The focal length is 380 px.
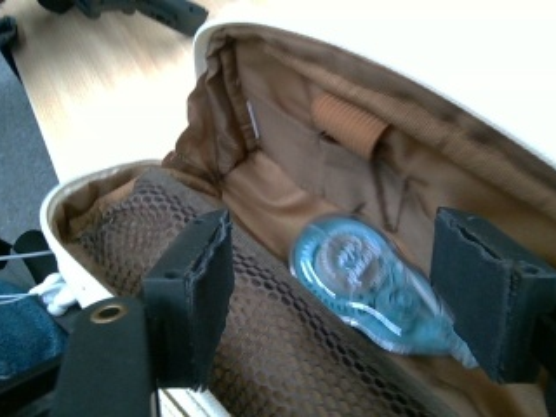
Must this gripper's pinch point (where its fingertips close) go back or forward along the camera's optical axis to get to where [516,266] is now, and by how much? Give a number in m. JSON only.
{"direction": "back", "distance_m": 0.044}

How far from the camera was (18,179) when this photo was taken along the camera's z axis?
1.099 metres

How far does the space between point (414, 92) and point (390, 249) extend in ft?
0.290

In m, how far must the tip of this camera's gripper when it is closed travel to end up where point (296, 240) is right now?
0.072

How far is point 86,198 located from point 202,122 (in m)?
0.061

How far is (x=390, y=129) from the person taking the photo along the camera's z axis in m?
0.113

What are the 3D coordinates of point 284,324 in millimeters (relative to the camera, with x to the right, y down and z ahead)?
(2, 40, 131)

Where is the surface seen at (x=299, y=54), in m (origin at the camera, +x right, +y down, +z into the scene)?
(0.007, -0.049, 0.119)

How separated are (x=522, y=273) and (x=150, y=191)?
0.451ft

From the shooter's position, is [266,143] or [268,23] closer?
[268,23]

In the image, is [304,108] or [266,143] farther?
[266,143]

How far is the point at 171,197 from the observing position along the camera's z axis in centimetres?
15.8

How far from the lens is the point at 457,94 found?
86 mm

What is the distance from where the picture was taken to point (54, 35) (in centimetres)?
31.6

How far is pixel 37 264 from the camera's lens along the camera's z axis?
1.004ft

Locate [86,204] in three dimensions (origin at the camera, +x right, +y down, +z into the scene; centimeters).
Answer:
(-7.9, -0.2, 16.0)

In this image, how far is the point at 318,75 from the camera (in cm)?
11.8

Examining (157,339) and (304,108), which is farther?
(304,108)

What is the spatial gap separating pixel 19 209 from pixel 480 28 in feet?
3.874

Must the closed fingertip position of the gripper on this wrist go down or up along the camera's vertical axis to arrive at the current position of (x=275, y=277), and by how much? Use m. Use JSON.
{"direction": "down", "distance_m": 0.019}

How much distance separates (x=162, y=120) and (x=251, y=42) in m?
0.135

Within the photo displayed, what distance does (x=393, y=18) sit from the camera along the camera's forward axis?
234mm

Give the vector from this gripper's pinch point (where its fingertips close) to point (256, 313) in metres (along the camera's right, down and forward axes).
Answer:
(-0.023, 0.031, 0.022)

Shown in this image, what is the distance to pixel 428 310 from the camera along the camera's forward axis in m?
0.158

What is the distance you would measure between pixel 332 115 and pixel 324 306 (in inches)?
2.68

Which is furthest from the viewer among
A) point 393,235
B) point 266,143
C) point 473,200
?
point 266,143

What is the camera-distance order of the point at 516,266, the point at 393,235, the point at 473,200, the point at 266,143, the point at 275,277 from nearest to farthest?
the point at 516,266
the point at 473,200
the point at 275,277
the point at 393,235
the point at 266,143
